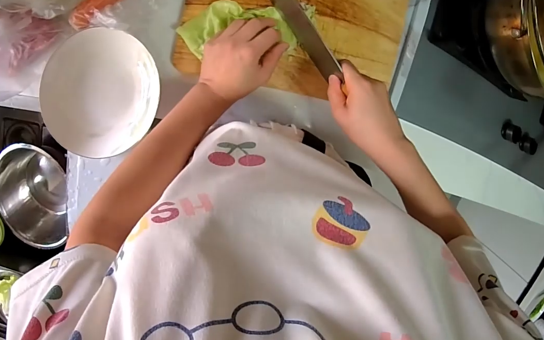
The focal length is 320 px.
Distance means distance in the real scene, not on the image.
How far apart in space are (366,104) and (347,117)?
0.096 feet

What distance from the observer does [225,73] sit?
0.40 meters

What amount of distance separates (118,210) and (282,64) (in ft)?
1.02

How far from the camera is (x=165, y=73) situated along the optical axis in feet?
1.47

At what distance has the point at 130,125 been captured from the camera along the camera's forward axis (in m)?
0.45

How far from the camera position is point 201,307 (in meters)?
0.17

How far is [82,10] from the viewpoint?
348 mm

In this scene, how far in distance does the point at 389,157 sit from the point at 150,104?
0.33 m

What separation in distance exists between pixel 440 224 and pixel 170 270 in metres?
0.30

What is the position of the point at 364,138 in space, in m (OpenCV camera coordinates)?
(0.108, -0.038, 0.361)

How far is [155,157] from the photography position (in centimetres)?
35.0

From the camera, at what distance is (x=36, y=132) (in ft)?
2.06

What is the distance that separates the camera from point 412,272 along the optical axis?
205 mm

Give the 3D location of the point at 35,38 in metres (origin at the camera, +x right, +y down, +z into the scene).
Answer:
(-0.356, -0.208, 0.353)

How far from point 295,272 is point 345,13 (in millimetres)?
418

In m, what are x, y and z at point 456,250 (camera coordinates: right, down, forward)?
(0.200, 0.084, 0.296)

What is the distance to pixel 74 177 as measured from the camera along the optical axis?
480 millimetres
